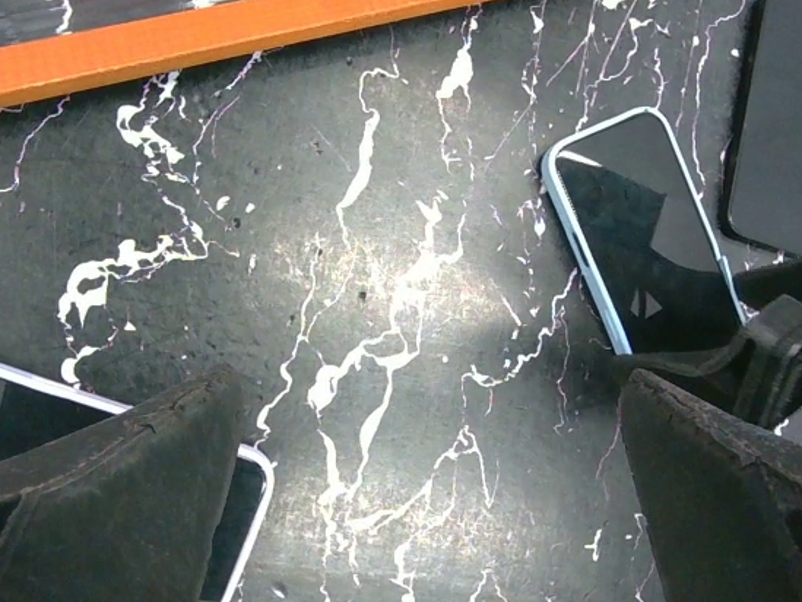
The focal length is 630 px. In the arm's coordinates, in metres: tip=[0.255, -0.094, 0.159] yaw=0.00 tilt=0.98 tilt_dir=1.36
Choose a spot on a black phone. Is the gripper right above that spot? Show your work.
Black phone: pixel (801, 53)
Where the gripper would land: (337, 367)
Error right in the image ~ 0.262 m
Error up in the image ~ 0.180 m
Image right, in the arm's axes = (cos(yaw), sin(yaw)) = (cos(0.00), sin(0.00)) = (1.000, 0.000)
Image up, in the arm's axes = (-sin(yaw), cos(yaw)) = (0.000, 1.000)
Move = error right * image right + error up * image up = 0.262 * (1.000, 0.000) + 0.180 * (0.000, 1.000) = (0.262, 0.180) m
Goal = tip + move = (0.255, -0.094) + (0.262, 0.180) = (0.517, 0.086) m
Distance to move = sqrt(0.262**2 + 0.180**2) = 0.318 m
Lined up (within 0.02 m)? 0.318 >= 0.02, so no
